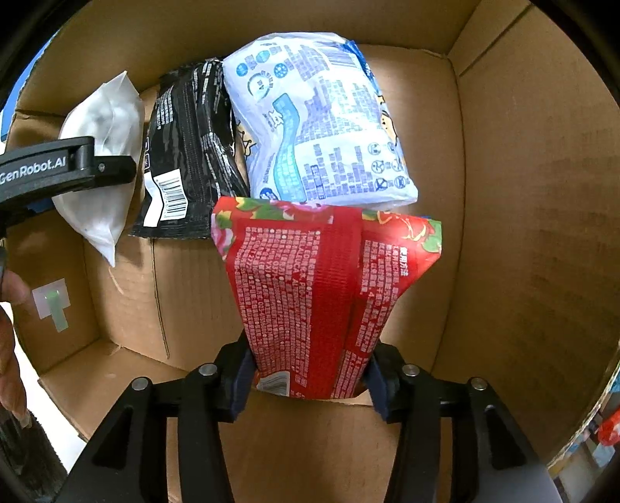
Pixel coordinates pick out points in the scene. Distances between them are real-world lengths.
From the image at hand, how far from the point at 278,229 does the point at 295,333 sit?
1.44 inches

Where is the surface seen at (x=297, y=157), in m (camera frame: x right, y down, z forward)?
(-0.004, -0.039, 0.083)

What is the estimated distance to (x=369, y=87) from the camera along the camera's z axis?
0.073 meters

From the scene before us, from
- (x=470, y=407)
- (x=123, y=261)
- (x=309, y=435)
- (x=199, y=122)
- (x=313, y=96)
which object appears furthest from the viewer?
(x=123, y=261)

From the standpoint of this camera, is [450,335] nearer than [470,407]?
No

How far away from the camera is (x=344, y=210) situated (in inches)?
3.04

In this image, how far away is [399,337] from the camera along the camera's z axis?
0.426 ft

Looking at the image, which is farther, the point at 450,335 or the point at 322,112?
the point at 450,335

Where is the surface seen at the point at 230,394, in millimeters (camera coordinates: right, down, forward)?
(-25, 43, 67)

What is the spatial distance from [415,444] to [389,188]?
8.1 cm

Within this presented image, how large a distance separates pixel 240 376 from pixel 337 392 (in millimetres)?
48

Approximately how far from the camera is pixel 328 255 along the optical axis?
70 mm

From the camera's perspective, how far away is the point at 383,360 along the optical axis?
0.083 metres

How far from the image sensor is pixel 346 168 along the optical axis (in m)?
0.078

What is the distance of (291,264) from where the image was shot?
2.77 inches

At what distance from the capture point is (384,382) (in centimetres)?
7.1

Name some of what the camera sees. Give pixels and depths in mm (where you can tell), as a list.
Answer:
- light blue packet (322, 124): 76 mm
- box (523, 232)
- red printed packet (318, 294): 70 mm
- black packet (186, 155): 108 mm
